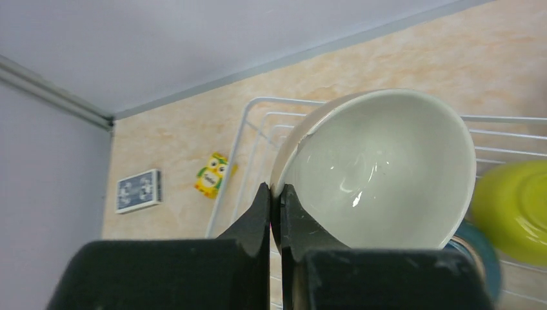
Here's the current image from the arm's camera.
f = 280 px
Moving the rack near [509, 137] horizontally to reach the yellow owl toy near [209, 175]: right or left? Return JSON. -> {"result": "left"}
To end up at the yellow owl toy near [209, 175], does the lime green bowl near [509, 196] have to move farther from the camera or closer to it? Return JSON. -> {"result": "farther"}
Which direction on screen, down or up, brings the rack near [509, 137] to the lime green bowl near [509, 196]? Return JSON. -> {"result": "down"}
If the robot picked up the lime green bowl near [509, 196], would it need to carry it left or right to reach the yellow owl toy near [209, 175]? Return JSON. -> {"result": "left"}
